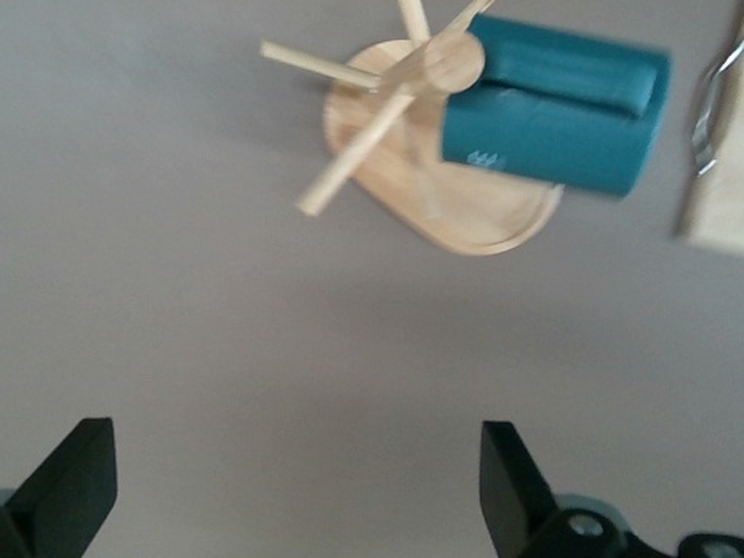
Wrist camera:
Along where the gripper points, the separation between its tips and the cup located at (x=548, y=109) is 12.8 cm.
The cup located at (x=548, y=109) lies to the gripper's right.
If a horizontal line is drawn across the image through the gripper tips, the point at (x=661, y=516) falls below it.
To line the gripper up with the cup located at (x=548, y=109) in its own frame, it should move 10.7 cm right and 10.3 cm up.
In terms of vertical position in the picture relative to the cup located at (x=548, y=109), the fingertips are further down.
